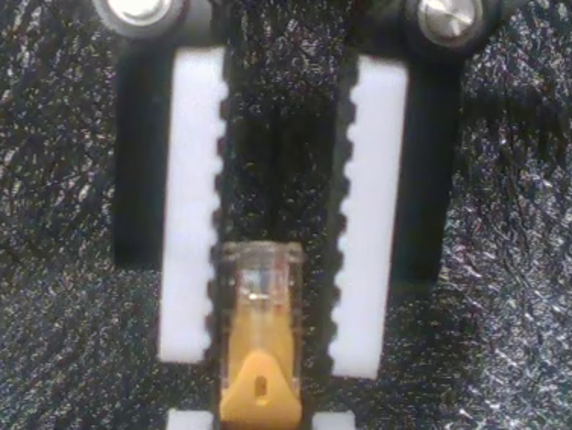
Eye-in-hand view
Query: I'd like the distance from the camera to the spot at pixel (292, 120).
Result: 376 mm
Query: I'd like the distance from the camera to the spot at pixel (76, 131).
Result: 387 mm
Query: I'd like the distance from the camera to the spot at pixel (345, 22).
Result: 376 mm
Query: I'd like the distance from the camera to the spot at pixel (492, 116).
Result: 368 mm
